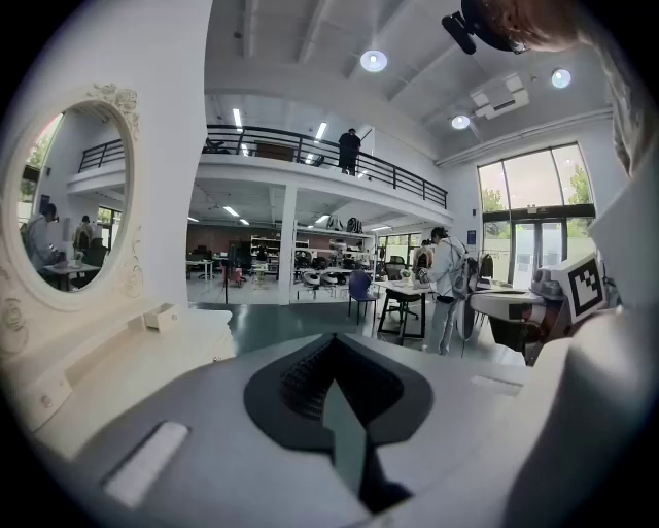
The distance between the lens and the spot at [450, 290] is 134 cm.
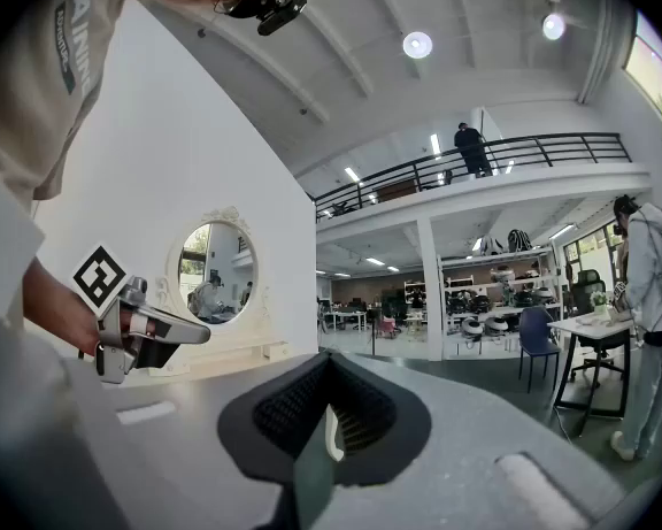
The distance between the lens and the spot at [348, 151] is 418 cm.
